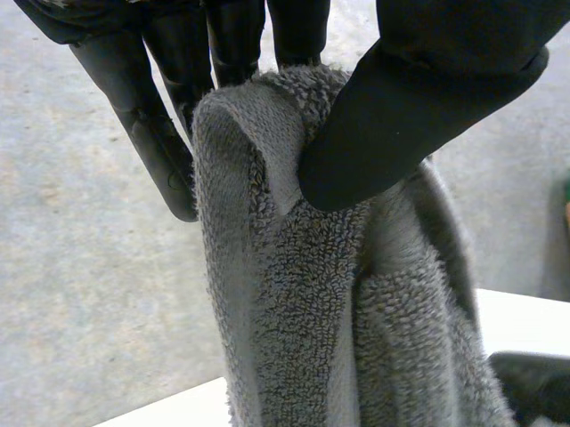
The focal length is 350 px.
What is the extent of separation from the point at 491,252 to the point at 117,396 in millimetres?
1027

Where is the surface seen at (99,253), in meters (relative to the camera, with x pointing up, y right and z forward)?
(-0.065, -0.330, 0.615)

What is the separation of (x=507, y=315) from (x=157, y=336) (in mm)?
770

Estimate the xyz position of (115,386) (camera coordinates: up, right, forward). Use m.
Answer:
(-0.302, -0.302, 0.614)

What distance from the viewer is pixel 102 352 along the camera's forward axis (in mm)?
609

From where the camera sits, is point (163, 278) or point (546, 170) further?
point (546, 170)

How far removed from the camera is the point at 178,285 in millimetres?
668

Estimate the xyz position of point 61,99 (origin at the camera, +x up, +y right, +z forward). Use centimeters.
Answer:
(20.4, -38.9, 60.0)

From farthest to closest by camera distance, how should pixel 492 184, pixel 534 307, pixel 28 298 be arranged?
pixel 492 184 → pixel 534 307 → pixel 28 298

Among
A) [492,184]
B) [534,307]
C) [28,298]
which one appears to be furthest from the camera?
[492,184]

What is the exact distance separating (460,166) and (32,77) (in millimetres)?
1017

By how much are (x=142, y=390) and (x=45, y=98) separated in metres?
0.541

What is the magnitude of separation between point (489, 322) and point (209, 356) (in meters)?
0.616

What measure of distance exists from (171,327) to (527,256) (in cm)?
109.6

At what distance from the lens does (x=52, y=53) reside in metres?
0.597

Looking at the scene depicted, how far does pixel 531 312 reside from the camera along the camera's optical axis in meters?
0.808

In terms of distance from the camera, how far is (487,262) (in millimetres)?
1032

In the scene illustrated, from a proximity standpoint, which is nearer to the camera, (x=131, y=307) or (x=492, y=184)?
(x=131, y=307)

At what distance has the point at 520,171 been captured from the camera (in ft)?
3.609

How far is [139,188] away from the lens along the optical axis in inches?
25.48

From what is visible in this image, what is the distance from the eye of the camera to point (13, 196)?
567 millimetres

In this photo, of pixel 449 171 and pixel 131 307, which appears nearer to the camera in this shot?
pixel 131 307

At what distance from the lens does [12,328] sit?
1.833 feet
